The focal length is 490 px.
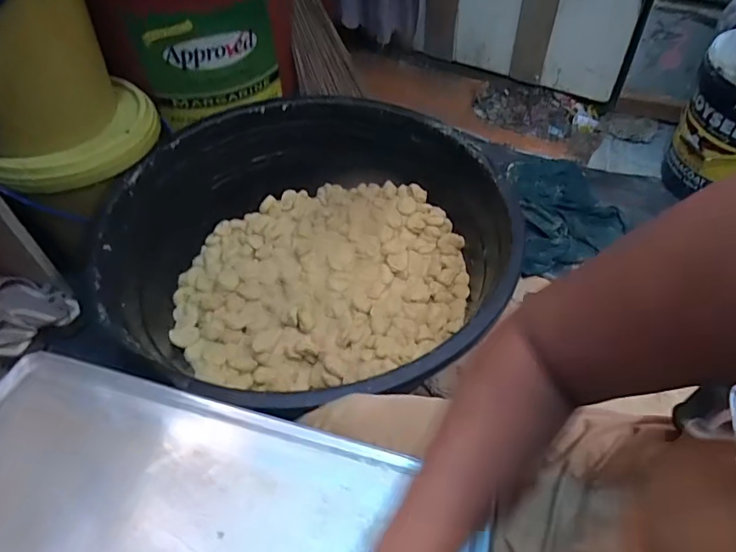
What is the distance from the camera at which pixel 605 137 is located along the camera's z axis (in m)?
1.301

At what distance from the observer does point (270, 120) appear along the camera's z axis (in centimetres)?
104.3

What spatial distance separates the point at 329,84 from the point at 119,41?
480 millimetres

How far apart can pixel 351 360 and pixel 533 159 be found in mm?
811

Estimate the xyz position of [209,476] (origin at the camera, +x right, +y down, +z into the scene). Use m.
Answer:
(-0.132, 0.170, 0.433)

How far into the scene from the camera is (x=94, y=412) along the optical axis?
468 mm

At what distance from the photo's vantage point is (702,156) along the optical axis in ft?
3.348

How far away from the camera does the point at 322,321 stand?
91.7 centimetres

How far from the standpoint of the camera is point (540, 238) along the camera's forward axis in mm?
1072

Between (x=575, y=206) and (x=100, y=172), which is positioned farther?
(x=575, y=206)

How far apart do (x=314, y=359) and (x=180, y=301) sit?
290mm

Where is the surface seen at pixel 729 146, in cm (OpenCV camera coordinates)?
(77.9, -28.0, 95.9)

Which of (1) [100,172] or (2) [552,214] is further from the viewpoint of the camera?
(2) [552,214]

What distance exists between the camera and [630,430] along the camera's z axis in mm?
435

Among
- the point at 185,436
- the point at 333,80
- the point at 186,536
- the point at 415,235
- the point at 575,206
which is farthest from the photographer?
the point at 333,80

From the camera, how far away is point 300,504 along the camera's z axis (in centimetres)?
41.8

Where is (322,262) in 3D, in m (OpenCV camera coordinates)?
(-0.087, -0.027, 0.982)

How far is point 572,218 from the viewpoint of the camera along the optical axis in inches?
43.33

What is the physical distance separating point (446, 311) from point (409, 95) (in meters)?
0.782

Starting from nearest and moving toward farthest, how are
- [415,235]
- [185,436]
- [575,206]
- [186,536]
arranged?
[186,536] < [185,436] < [415,235] < [575,206]

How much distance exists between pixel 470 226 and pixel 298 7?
2.129 ft

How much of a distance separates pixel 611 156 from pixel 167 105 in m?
1.086

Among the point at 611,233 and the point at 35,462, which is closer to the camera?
the point at 35,462
